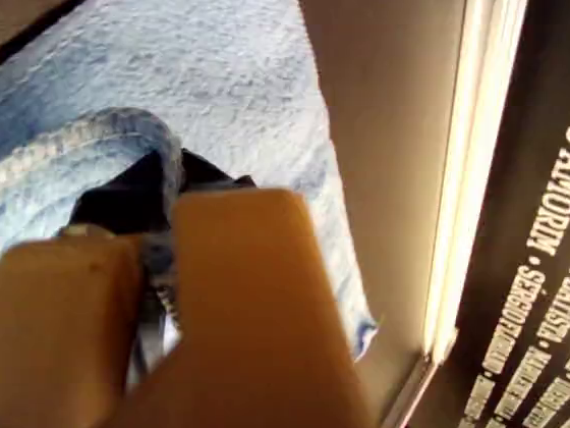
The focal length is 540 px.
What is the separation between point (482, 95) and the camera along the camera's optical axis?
1.128 ft

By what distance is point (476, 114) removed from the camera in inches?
14.09

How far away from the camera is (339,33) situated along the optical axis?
23.1 cm

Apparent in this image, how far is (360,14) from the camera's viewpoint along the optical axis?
23.6 centimetres

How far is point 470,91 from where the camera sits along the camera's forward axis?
0.34m

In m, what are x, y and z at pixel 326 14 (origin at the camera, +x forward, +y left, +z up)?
(0.219, -0.017, 0.081)

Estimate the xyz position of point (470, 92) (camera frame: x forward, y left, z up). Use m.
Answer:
(0.341, -0.115, 0.076)

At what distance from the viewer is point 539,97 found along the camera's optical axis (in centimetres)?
41.0

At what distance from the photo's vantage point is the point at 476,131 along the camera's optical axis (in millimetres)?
370

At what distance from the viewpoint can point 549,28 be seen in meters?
0.36

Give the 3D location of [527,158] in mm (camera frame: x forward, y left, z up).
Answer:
(466, -205, 47)

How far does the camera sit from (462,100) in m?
0.34
